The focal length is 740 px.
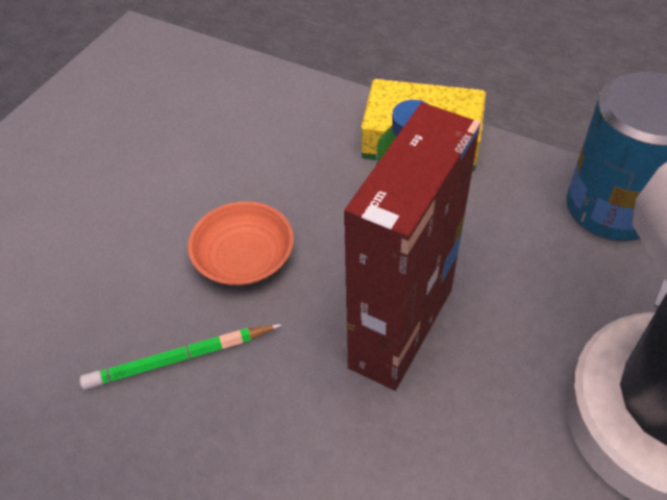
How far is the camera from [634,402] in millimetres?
437

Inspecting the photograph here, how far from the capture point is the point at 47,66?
7.280 feet

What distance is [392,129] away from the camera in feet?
1.703

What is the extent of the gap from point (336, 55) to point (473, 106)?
1667mm

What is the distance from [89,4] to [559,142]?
1557 mm

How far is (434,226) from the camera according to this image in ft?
1.338

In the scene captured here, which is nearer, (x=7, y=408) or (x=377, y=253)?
(x=377, y=253)

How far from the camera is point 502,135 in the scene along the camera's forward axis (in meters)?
0.646

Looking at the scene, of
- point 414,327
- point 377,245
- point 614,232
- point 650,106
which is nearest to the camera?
point 377,245

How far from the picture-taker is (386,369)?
480mm

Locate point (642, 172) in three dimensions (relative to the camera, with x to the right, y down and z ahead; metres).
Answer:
(0.213, -0.053, 0.507)

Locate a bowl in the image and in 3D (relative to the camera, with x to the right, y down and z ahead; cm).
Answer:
(241, 243), at (-7.2, -0.5, 57.5)

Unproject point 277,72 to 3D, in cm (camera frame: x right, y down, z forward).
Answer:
(-5.4, -17.1, 70.7)

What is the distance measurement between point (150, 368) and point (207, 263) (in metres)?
0.094

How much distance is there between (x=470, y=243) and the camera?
1.882ft

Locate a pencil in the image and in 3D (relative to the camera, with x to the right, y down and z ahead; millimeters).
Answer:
(172, 356), at (-111, 74, 508)

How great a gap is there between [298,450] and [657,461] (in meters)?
0.215

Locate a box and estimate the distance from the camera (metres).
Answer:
(405, 241), 0.369 metres

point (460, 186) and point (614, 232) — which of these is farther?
point (614, 232)

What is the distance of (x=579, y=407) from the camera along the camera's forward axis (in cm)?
45.3

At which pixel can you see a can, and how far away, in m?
(620,154), 0.505 m
